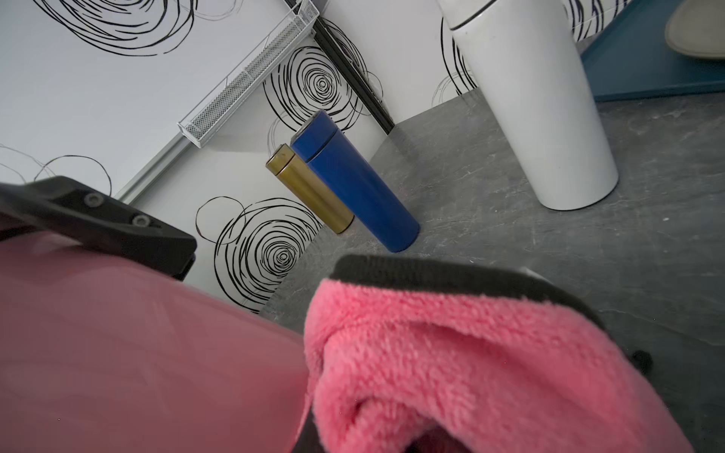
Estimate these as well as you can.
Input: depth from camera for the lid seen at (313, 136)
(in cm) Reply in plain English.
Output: Roughly 31.2 cm from the viewpoint.
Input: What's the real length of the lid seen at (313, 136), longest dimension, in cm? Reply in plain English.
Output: 5.9 cm or so.
